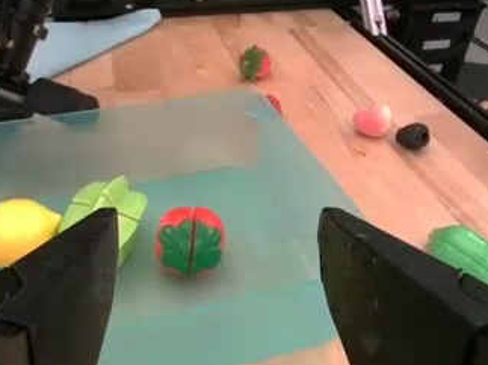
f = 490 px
(1) Should the hand be moved left or right to match up with the yellow lemon located at (15, 225)?
Solution: Left.
(2) how far till the fingertips are even with the yellow lemon located at (15, 225)
Solution: Around 6.6 inches.
